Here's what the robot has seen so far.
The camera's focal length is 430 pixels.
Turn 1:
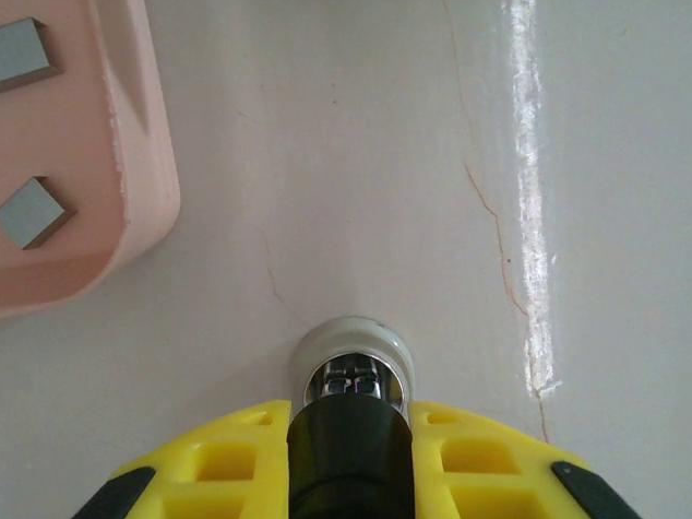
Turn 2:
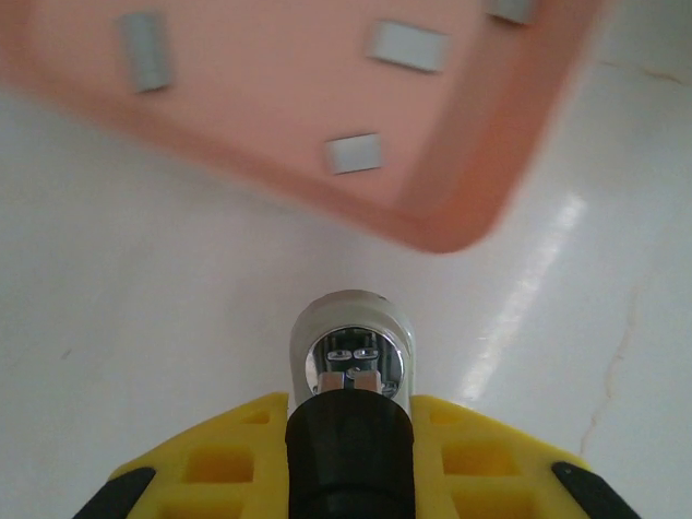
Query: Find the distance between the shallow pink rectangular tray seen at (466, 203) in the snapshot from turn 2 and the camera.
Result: Around 14.5 cm
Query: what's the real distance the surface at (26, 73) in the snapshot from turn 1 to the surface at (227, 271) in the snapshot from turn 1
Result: Around 7.3 cm
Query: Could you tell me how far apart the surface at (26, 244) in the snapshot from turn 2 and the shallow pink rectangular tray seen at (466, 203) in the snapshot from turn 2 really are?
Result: Around 17.2 cm
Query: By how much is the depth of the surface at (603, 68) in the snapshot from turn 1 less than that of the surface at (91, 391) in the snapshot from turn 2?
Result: 6.5 cm
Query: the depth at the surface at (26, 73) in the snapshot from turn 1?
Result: Around 11.1 cm
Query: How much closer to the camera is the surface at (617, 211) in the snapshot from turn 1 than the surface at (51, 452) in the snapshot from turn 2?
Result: 6.5 cm
